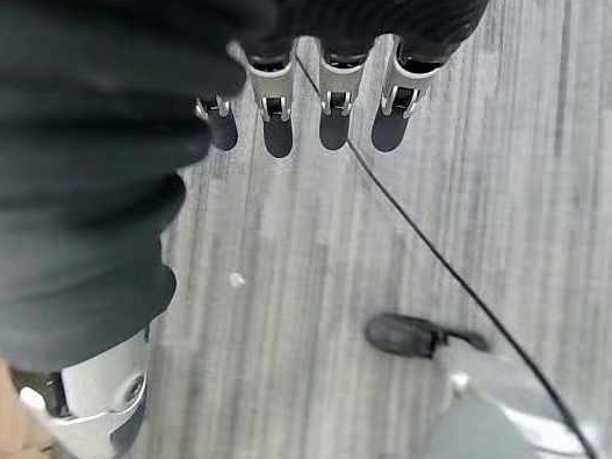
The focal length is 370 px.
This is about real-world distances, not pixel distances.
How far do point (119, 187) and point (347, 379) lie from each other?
55.9 centimetres

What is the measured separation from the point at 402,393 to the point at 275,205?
338 mm

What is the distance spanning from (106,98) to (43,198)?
0.77 inches

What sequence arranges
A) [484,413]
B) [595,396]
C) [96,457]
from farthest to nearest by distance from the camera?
[595,396], [484,413], [96,457]

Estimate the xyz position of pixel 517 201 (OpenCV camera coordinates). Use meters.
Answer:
(0.297, -0.040, 0.558)

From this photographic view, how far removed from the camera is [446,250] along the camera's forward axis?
0.564 m

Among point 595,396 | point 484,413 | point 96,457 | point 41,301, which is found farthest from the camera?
point 595,396

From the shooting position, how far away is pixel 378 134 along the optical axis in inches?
6.88

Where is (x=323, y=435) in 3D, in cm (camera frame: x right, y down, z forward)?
(2.5, 30.9, 55.8)

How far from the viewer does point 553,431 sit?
0.264 m

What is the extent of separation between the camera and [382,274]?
0.569 metres

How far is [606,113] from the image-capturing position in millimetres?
550

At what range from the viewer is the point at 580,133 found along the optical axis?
0.552m

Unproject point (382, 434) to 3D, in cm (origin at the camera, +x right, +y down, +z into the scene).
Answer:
(11.0, 29.9, 55.2)

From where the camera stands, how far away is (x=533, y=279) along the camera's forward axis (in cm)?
55.1

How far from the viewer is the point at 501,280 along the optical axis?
0.555m

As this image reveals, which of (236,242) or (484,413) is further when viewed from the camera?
(236,242)

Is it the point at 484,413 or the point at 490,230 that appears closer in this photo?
the point at 484,413

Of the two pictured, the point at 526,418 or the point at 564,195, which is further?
the point at 564,195

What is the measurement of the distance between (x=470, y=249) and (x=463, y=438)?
1.241 feet

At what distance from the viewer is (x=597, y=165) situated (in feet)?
1.802

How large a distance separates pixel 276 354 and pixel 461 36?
54.2 centimetres

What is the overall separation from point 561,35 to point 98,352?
69.6 centimetres
